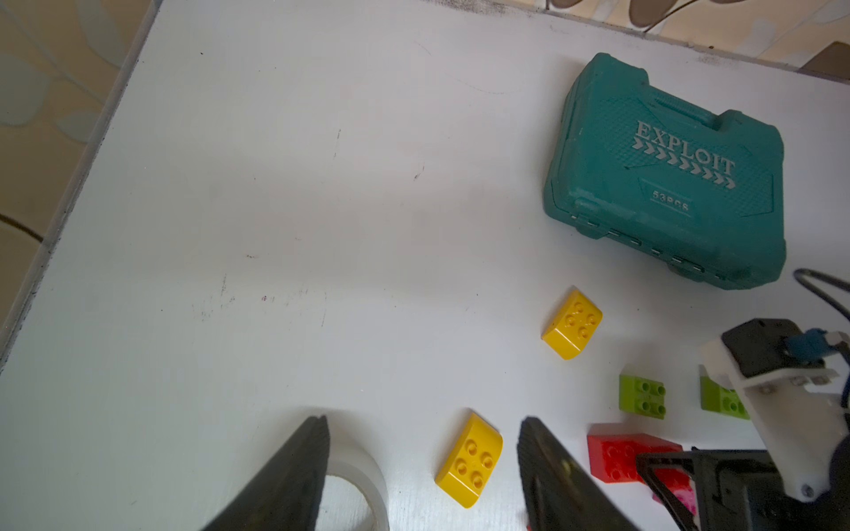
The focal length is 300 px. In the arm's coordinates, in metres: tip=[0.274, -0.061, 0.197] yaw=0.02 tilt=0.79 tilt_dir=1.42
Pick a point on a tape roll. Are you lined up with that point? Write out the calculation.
Tape roll: pixel (352, 465)
Spot straight below the gripper: (390, 390)
Offset right in the image ≈ -0.028 m
Offset up in the image ≈ -0.044 m
Image right, in the arm's axes = (cos(yaw), sin(yaw)) = (cos(0.02), sin(0.02)) = (1.000, 0.020)
Image up, in the arm's axes = (-sin(yaw), cos(yaw)) = (-0.020, 1.000)
Move = offset right × image right + offset up × image up = -0.028 × (1.000, 0.020) + (-0.044) × (-0.020, 1.000) = (-0.027, -0.045) m
Target = tip + move = (0.274, -0.061) + (-0.027, -0.045) = (0.247, -0.106) m
Distance to move = √((-0.027)² + (-0.045)²) = 0.052 m
Lined up (within 0.02 m)? 0.052 ≥ 0.02, so no
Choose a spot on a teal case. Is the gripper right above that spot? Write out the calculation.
Teal case: pixel (665, 178)
Spot straight below the gripper: (390, 390)
Offset right in the image ≈ 0.271 m
Offset up in the image ≈ 0.192 m
Image right, in the arm's axes = (cos(yaw), sin(yaw)) = (cos(0.02), sin(0.02)) = (1.000, 0.020)
Image up, in the arm's axes = (-sin(yaw), cos(yaw)) = (-0.020, 1.000)
Move = offset right × image right + offset up × image up = 0.271 × (1.000, 0.020) + 0.192 × (-0.020, 1.000) = (0.267, 0.197) m
Target = tip + move = (0.274, -0.061) + (0.267, 0.197) = (0.541, 0.136) m
Distance to move = √(0.267² + 0.197²) = 0.332 m
Lined up (within 0.02 m)? 0.332 ≥ 0.02, so no
